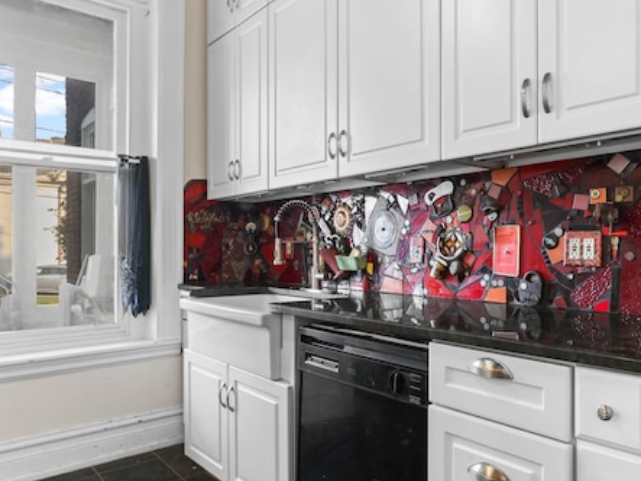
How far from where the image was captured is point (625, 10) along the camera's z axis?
1249 millimetres

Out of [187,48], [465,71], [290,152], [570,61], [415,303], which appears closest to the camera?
[570,61]

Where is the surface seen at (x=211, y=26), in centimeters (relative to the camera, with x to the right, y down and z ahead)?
(-62, -123, 304)

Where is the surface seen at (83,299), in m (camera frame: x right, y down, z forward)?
(-1.28, 0.32, 2.86)

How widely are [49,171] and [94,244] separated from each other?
43 centimetres

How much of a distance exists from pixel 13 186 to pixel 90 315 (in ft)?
2.50

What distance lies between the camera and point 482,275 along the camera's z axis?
200 cm

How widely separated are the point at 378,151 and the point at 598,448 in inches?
49.0

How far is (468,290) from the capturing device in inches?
80.8

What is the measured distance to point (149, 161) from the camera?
2.96m

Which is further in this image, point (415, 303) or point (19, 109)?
point (19, 109)

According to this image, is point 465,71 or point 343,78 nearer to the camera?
point 465,71

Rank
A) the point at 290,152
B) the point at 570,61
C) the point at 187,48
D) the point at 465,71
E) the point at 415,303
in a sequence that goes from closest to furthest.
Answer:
the point at 570,61 < the point at 465,71 < the point at 415,303 < the point at 290,152 < the point at 187,48

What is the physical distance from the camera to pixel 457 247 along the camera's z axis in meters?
2.08

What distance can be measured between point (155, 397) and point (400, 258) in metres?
1.62

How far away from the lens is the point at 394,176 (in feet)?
6.96

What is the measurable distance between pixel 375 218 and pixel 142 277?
1.33m

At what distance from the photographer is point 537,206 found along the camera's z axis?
182 cm

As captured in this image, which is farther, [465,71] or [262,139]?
[262,139]

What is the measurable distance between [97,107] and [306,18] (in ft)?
4.35

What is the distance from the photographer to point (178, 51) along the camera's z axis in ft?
9.83

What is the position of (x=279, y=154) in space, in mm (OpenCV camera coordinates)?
(-188, -406, 2462)

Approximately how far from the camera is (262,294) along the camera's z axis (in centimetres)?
288
